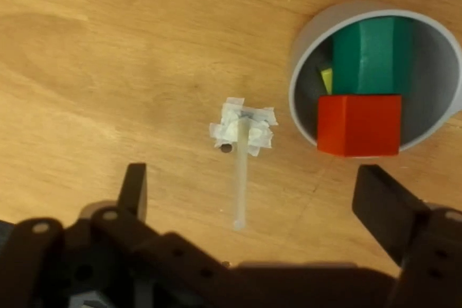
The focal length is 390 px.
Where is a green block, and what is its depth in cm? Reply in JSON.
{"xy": [371, 55], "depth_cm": 19.2}
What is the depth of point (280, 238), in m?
0.35
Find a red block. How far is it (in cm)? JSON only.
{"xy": [361, 124], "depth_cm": 19.8}
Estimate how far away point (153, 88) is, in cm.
29.1
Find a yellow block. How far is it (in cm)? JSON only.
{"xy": [327, 80], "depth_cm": 23.5}
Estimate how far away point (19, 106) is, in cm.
31.6
